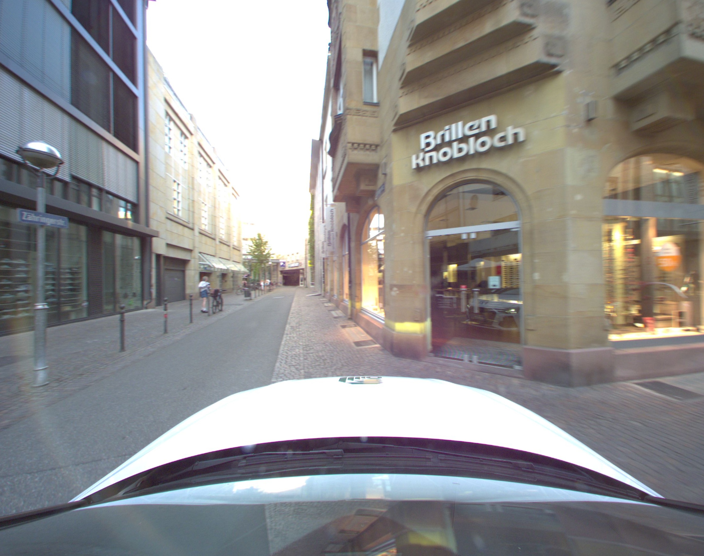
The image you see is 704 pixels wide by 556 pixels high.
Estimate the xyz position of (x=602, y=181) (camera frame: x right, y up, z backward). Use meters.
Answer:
(3.54, 1.34, -3.79)

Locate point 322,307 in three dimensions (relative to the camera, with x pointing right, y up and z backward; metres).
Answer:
(-1.70, -1.54, -13.07)

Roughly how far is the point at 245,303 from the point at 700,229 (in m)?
19.6

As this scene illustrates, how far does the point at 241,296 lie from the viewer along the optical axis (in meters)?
25.1

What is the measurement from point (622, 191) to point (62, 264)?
718 inches

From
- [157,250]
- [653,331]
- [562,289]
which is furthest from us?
[157,250]

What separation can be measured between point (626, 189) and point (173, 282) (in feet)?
76.5

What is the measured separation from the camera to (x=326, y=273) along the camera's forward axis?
66.2 feet

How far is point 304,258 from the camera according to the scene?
145ft

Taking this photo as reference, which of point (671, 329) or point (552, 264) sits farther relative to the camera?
point (671, 329)

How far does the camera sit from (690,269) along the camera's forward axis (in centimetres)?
523

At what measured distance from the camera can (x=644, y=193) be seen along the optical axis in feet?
19.3

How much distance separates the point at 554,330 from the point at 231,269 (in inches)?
1129

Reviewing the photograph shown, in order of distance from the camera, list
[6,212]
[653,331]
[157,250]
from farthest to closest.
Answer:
[157,250] > [6,212] > [653,331]

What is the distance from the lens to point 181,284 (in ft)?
65.6

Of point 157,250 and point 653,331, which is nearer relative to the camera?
point 653,331

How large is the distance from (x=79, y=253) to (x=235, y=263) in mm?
23504

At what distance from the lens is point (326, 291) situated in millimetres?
20143

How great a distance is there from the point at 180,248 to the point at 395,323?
63.7 feet

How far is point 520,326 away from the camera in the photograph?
395 centimetres

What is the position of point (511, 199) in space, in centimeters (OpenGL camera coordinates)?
(237, 116, -403)

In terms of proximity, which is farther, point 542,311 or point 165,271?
point 165,271

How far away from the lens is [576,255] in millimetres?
3621
